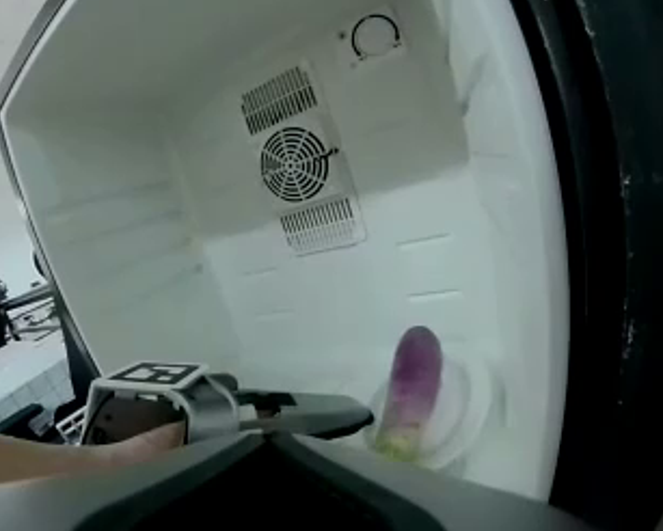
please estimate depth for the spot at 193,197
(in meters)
0.425
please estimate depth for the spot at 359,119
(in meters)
0.329
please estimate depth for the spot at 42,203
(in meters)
0.249
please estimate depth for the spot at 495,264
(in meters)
0.321
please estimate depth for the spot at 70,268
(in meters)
0.270
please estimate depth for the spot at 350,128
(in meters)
0.335
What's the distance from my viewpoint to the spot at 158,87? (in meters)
0.308
